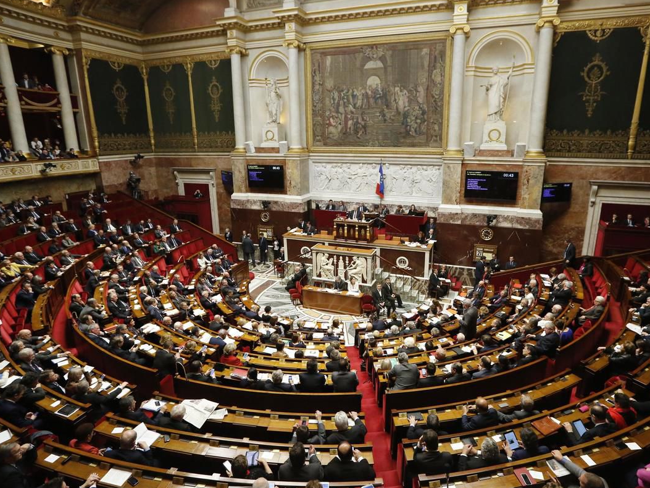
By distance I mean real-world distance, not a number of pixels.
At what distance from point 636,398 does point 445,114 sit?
1342 cm

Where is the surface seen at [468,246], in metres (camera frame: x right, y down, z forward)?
(6.03, 0.09, 16.61)

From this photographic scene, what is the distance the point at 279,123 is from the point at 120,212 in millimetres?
8405

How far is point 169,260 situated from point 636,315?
568 inches

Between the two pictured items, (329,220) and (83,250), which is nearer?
(83,250)

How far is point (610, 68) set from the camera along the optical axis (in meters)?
14.3

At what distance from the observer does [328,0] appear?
17.8 m

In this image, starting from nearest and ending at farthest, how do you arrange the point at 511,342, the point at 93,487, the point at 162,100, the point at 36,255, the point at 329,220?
the point at 93,487 → the point at 511,342 → the point at 36,255 → the point at 329,220 → the point at 162,100

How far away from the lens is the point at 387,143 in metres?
18.1

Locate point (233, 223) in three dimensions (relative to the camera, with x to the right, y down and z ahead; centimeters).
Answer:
(-470, -107, 2132)

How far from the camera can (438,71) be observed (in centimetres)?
1659

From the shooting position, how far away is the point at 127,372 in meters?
7.47

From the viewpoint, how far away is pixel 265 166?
19.6 metres

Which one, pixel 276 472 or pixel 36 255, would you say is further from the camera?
pixel 36 255

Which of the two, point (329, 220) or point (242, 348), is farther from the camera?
point (329, 220)

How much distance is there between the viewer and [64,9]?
60.3ft

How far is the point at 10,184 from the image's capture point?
1689 cm

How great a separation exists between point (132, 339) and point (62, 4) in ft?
57.4

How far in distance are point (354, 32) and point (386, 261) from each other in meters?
10.1

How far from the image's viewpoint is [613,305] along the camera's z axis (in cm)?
1034

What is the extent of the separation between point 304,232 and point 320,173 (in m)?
3.31

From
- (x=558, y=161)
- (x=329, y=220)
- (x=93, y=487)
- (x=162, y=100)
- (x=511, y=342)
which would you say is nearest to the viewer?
(x=93, y=487)

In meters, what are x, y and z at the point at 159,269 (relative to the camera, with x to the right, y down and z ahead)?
(-5.57, 0.87, 14.07)
